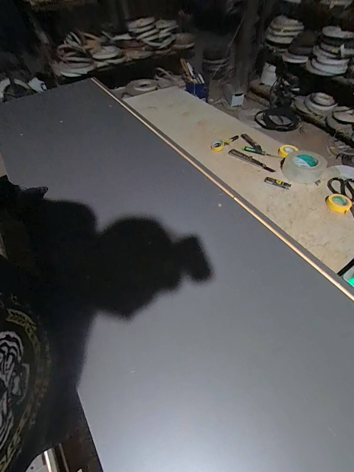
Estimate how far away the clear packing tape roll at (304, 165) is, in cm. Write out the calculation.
Edges: (280, 167), (326, 167)
Actual size across the view: about 15.4 cm
Size in the image = 326 - 280 = 46 px
Focal length: about 220 px
Depth = focal length * actual size / size in the image = 220 * 15.4 / 46 = 73.7 cm
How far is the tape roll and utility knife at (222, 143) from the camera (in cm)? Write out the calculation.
Edges: (210, 148), (239, 137)
Actual size across the view: about 11.9 cm
Size in the image = sqrt((239 - 210)^2 + (148 - 137)^2) = 31 px
Depth = focal length * actual size / size in the image = 220 * 11.9 / 31 = 84.5 cm
